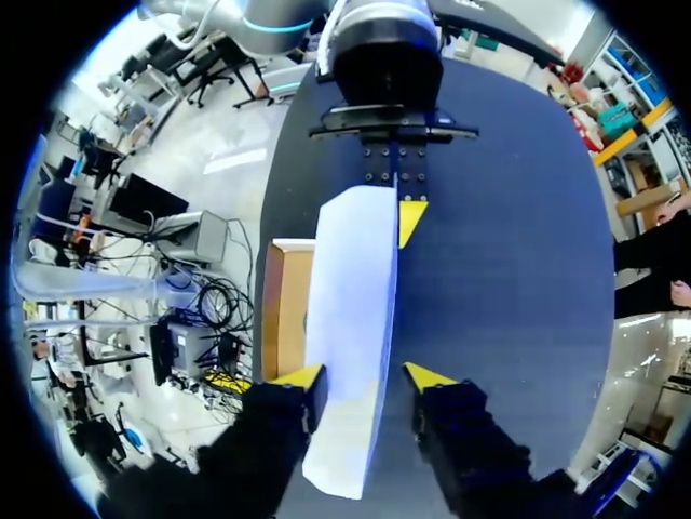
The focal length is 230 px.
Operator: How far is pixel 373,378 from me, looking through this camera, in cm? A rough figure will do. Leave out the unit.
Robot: 12
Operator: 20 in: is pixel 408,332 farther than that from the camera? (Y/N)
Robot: N
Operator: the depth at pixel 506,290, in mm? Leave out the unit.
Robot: 274
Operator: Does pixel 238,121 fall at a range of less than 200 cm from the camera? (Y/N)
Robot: Y
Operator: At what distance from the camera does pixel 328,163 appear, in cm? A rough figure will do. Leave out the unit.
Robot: 31
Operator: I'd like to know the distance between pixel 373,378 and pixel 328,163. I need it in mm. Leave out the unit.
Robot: 300
